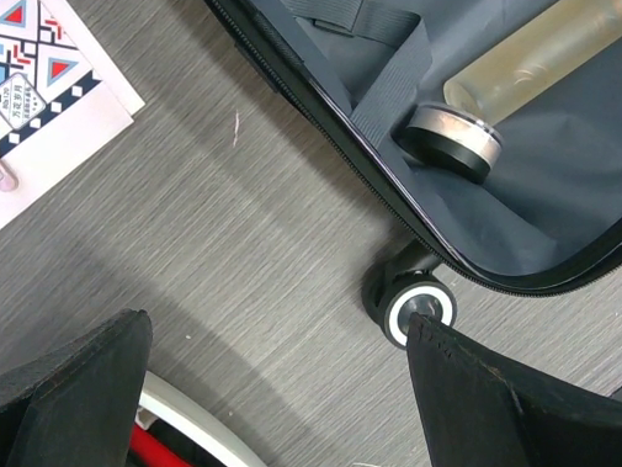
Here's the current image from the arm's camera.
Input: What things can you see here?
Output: An open suitcase with a wheel, a clear yellowish cylinder, a round piece with a black and metallic side, a patterned paper item, a white curved rim with something red inside, and two dark gripper fingers.
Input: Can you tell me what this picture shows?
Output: Two dark gripper fingers reach over a grey wood-look floor towards an open, dark-lined suitcase holding a cylindrical container, with a patterned paper item off to the left.
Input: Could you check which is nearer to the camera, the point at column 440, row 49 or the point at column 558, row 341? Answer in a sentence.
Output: The point at column 440, row 49 is closer to the camera.
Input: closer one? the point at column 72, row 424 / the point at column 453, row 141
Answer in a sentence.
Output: The closer one is the point at column 72, row 424.
